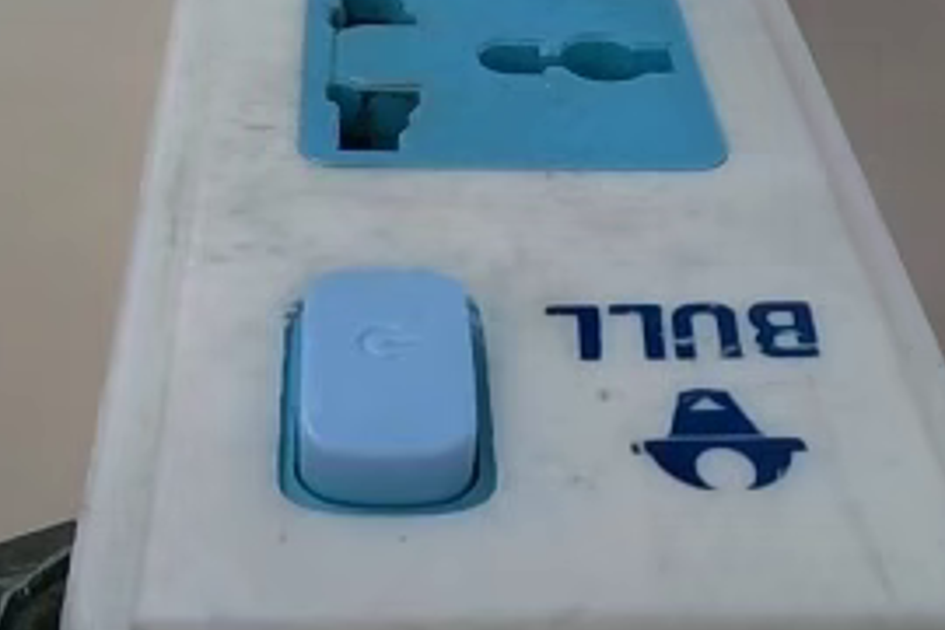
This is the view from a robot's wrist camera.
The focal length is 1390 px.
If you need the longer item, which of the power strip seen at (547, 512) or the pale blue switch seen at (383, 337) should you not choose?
the pale blue switch

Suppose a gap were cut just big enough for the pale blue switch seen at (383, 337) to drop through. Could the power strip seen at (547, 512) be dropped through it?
no

